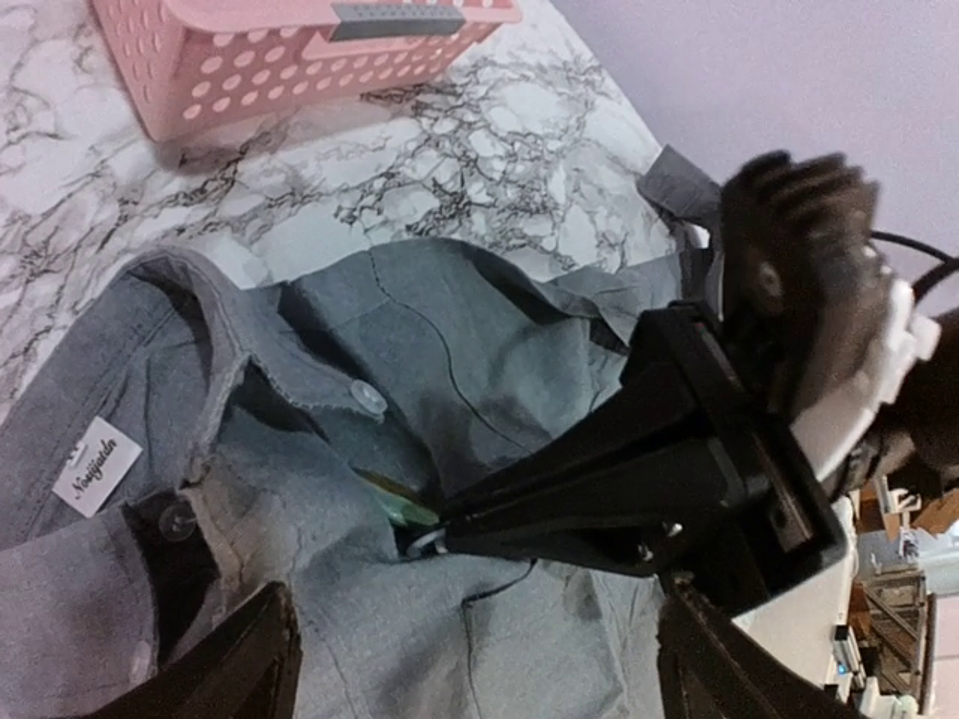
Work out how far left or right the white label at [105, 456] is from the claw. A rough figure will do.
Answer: Best guess: 13 cm left.
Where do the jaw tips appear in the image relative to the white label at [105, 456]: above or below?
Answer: In the image, the jaw tips are below the white label at [105, 456].
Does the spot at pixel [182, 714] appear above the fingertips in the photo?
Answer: No.
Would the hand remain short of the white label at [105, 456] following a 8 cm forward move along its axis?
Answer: no
